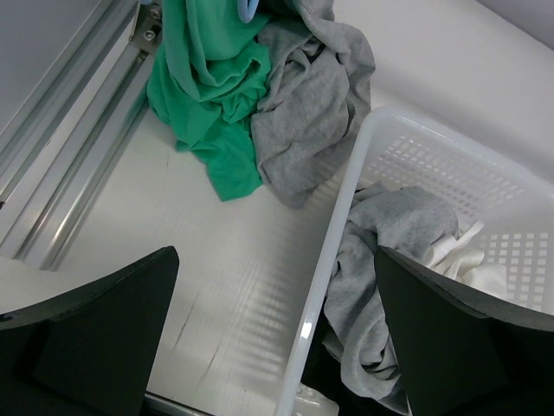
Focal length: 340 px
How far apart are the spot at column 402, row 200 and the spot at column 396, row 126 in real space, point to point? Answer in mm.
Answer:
Roughly 85 millimetres.
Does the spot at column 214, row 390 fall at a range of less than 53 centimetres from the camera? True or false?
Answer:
True.
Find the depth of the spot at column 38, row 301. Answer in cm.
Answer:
Roughly 32.4 centimetres.
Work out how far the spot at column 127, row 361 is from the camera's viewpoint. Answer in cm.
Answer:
Roughly 10.1 centimetres.
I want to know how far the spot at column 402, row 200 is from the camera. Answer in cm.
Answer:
Roughly 31.5 centimetres.
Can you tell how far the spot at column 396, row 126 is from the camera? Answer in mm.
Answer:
Roughly 349 millimetres.
